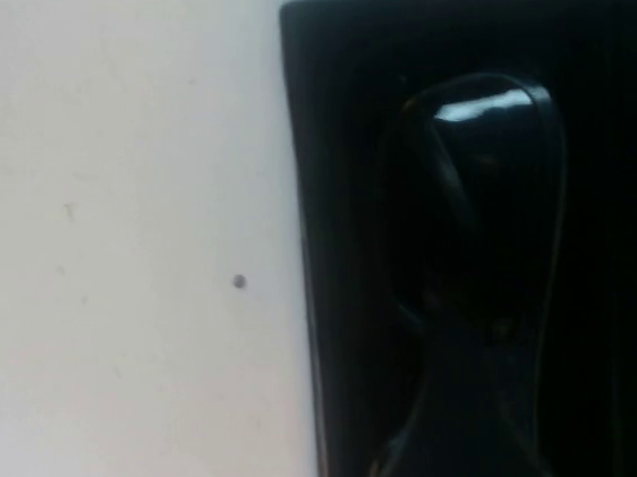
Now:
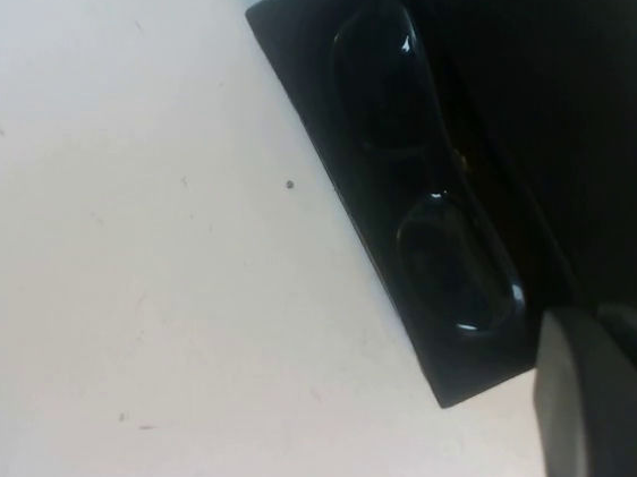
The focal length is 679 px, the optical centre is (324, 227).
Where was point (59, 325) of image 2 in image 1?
out of view
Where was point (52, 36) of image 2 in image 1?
out of view
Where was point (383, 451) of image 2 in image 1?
out of view
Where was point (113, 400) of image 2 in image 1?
out of view
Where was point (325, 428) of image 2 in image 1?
out of view
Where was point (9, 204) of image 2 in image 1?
out of view
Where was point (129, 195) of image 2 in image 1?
out of view
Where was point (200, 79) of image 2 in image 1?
[145, 20]
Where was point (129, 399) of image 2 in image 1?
out of view
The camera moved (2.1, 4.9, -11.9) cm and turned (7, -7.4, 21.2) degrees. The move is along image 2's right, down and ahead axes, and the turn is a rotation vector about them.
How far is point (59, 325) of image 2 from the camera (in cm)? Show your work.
Same point in image 1: out of view, so can't triangulate
Estimated depth ≈ 30.2 cm
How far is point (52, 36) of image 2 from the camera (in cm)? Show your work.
Same point in image 1: out of view, so can't triangulate
Estimated depth ≈ 30.0 cm
